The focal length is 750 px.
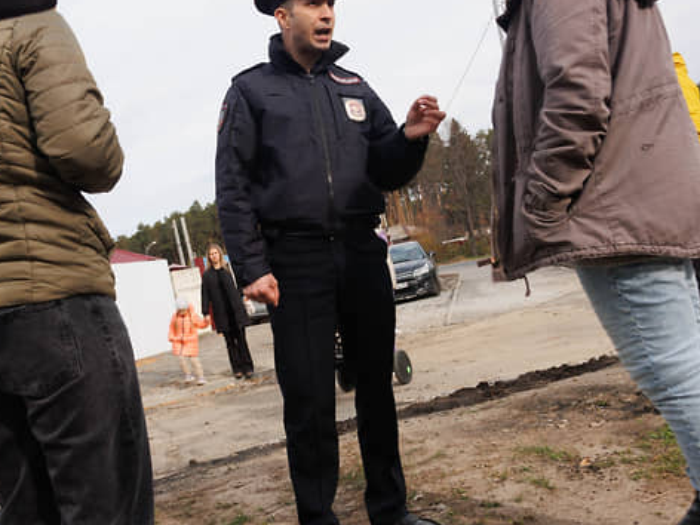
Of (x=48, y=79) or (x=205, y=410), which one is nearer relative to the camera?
(x=48, y=79)

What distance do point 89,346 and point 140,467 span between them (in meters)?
0.36

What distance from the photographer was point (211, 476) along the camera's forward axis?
15.4 ft

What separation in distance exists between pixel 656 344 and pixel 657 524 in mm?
928

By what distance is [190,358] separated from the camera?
36.6 feet

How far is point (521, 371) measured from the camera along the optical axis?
6.96 meters

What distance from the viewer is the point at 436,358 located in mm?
8955

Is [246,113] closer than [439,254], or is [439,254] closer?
[246,113]

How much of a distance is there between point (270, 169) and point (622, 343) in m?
1.49

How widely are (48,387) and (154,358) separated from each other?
56.7ft

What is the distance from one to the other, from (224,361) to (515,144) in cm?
1236

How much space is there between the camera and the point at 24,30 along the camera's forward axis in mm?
1909

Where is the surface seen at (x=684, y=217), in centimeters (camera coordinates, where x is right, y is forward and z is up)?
(93, 229, 13)

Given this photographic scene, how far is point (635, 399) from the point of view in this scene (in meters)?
4.53

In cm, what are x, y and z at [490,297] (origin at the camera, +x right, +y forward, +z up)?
(294, 1689, -73)

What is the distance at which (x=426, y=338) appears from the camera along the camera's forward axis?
11.2 m

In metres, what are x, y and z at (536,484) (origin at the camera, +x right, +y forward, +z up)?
(0.78, 3.47, -0.95)

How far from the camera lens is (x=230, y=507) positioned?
387cm

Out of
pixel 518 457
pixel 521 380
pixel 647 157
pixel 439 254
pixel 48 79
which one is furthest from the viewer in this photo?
pixel 439 254

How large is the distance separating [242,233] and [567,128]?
1370mm

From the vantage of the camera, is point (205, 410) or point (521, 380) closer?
point (521, 380)

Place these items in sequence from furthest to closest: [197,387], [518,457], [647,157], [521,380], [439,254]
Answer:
[439,254], [197,387], [521,380], [518,457], [647,157]

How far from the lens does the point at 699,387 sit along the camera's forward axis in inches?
89.2
